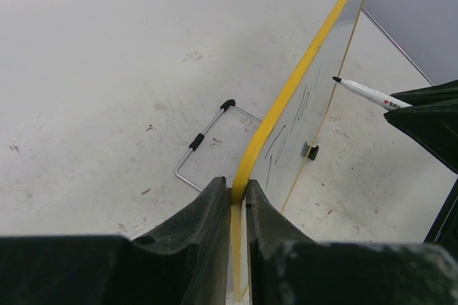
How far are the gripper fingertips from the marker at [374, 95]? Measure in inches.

6.1 inches.

